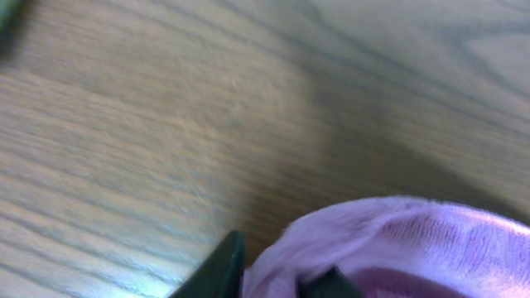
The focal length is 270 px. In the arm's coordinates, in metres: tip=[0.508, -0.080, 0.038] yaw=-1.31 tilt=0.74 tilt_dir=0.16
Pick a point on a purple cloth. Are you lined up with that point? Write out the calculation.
Purple cloth: at (415, 247)
Going straight down, the gripper lands at: (256, 238)
Gap right in the picture ≈ 0.078 m
Gap up in the picture ≈ -0.003 m
Picture right, in the arm's axes = (cos(yaw), sin(yaw)) = (cos(-1.31), sin(-1.31)) = (0.258, -0.966)
Picture up, in the arm's axes = (-sin(yaw), cos(yaw)) = (0.966, 0.258)
Move = gap right × picture right + gap up × picture up = 0.078 × (0.258, -0.966) + (-0.003) × (0.966, 0.258) = (0.017, -0.076) m
New position = tip + move = (0.508, -0.080) + (0.017, -0.076) = (0.525, -0.156) m
Length of the move = √(0.017² + (-0.076)²) = 0.078 m
Lined up (within 0.02 m)? 0.078 ≥ 0.02, so no
